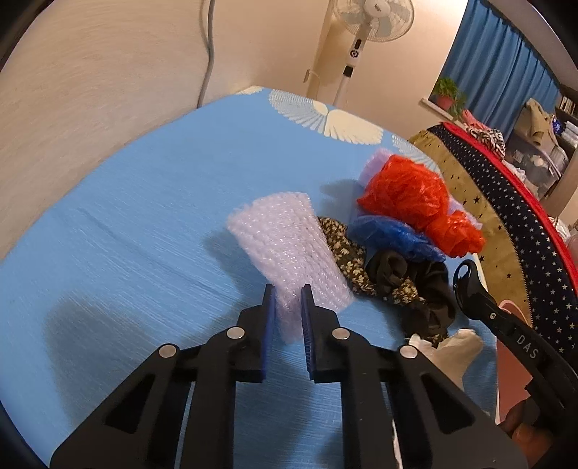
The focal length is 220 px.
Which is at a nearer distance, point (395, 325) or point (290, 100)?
point (395, 325)

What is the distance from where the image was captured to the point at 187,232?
149 mm

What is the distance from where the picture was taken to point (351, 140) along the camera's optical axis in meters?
0.37

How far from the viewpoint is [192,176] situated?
7.43 inches

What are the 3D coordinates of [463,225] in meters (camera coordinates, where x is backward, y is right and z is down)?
(-0.129, 0.130, -0.008)

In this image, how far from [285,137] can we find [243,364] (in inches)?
11.76

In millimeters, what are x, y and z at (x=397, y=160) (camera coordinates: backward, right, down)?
(-157, 87, -60)

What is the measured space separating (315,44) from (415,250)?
1.22 m

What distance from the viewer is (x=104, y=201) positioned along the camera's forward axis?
0.457ft

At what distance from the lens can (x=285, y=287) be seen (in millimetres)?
124

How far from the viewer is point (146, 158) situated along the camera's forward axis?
186 mm

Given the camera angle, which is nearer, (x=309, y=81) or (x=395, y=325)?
(x=395, y=325)

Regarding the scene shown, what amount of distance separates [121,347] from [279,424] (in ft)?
0.31

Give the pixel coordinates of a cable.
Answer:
[211,54]

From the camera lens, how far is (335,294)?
0.459ft

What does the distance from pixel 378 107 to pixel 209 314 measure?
159.4 centimetres

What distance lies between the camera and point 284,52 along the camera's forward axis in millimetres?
539

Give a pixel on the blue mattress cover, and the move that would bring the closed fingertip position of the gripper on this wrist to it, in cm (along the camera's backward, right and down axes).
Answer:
[144, 216], offset (-1.4, -11.1, -4.9)

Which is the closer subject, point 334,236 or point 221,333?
point 221,333
